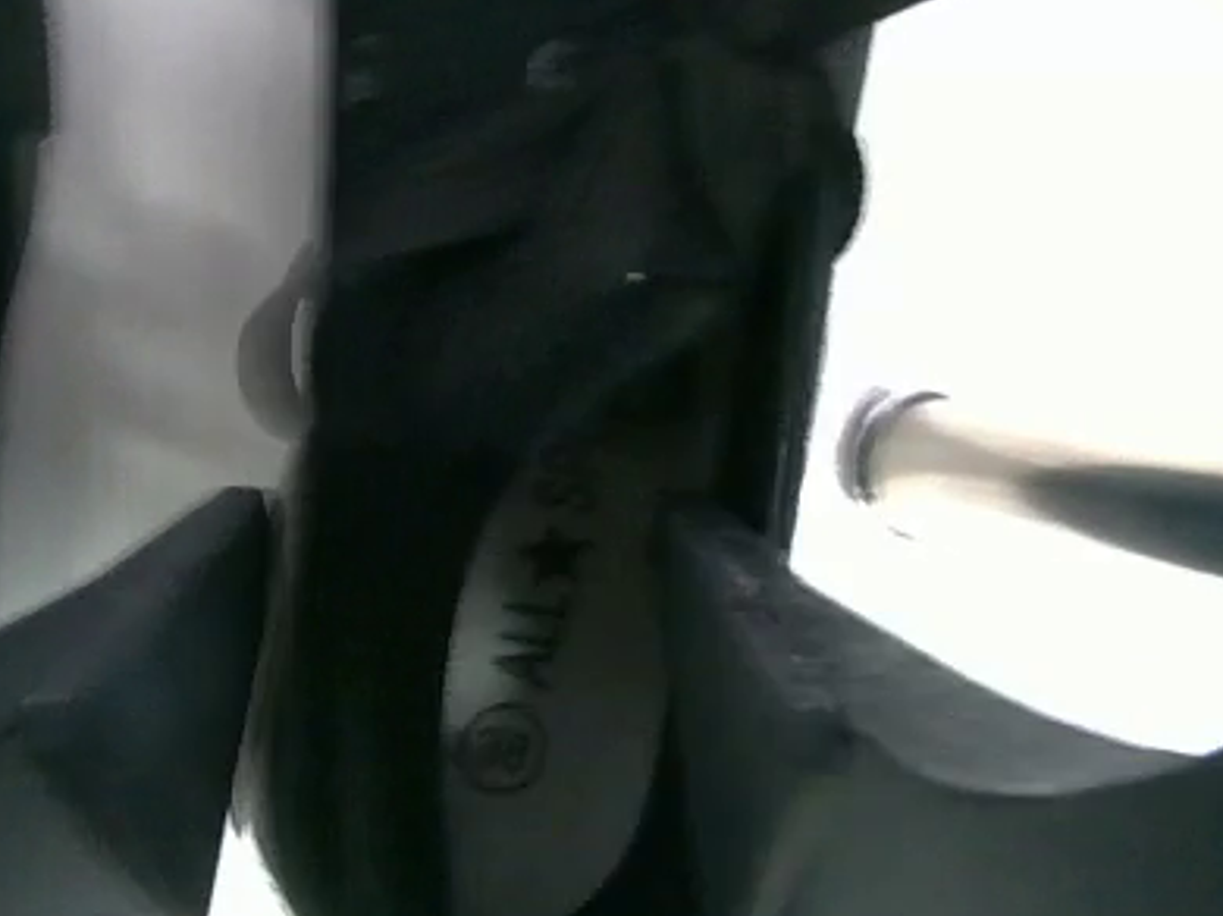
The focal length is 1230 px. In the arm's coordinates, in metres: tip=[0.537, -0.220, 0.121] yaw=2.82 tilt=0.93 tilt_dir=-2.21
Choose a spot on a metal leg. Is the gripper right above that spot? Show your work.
Metal leg: pixel (1158, 503)
Where the gripper would land: (462, 512)
Offset right in the picture ≈ 0.088 m
Offset up in the picture ≈ -0.001 m
Picture right, in the arm's axes = (cos(yaw), sin(yaw)) = (cos(2.82), sin(2.82)) = (-0.949, 0.316)
Picture up, in the arm's axes = (-sin(yaw), cos(yaw)) = (-0.316, -0.949)
Move = offset right × picture right + offset up × picture up = 0.088 × (-0.949, 0.316) + (-0.001) × (-0.316, -0.949) = (-0.083, 0.029) m
New position = tip + move = (0.537, -0.220) + (-0.083, 0.029) = (0.454, -0.191) m
Length of the move = √((-0.083)² + 0.029²) = 0.088 m
Lined up (within 0.02 m)? 0.088 ≥ 0.02, so no
